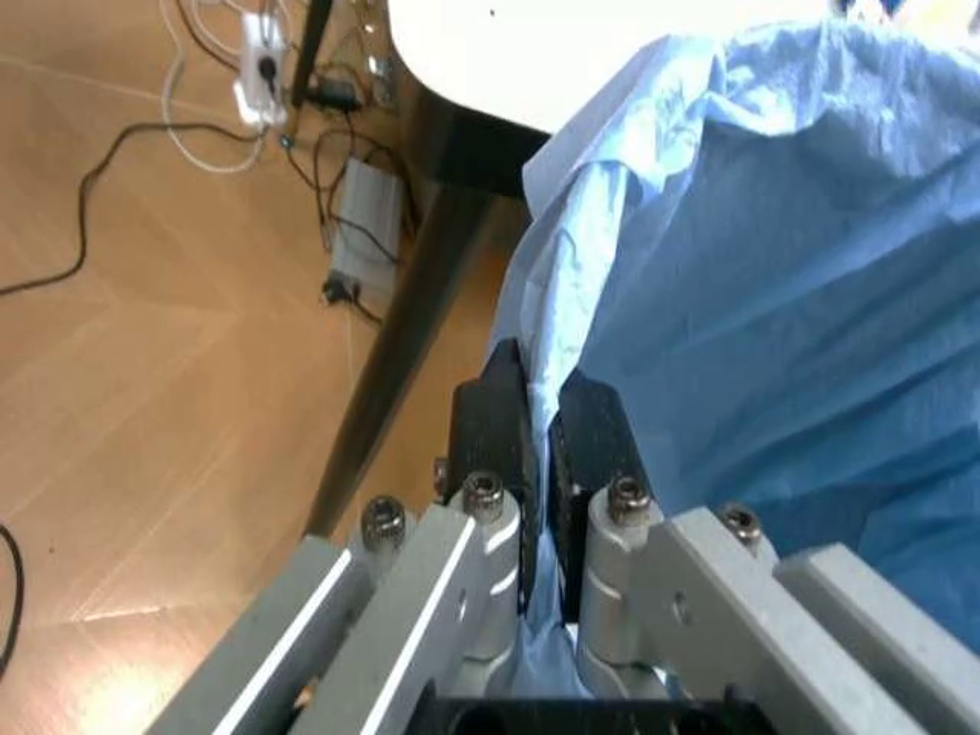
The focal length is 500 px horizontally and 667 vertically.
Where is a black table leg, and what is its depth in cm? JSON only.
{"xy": [447, 244], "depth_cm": 36.5}
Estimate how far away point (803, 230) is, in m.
0.17
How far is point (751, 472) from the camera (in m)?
0.22
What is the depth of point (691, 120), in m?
0.13
